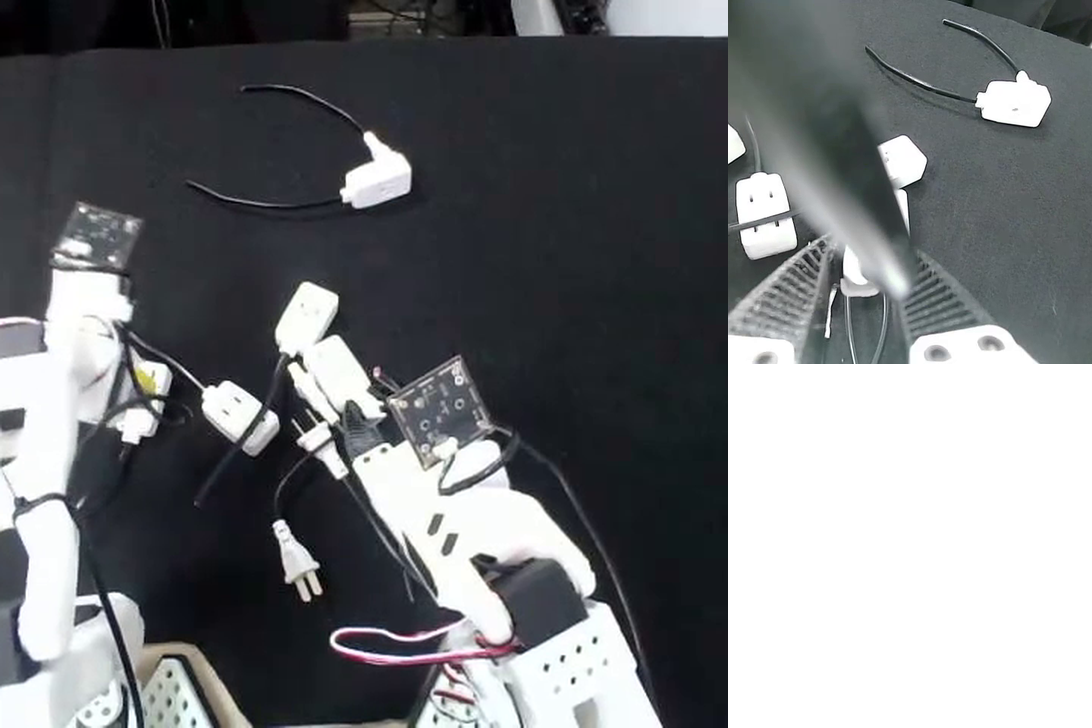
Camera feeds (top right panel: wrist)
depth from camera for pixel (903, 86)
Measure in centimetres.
28.8 cm
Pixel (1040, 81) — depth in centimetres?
31.1 cm
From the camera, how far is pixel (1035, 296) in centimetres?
20.9 cm
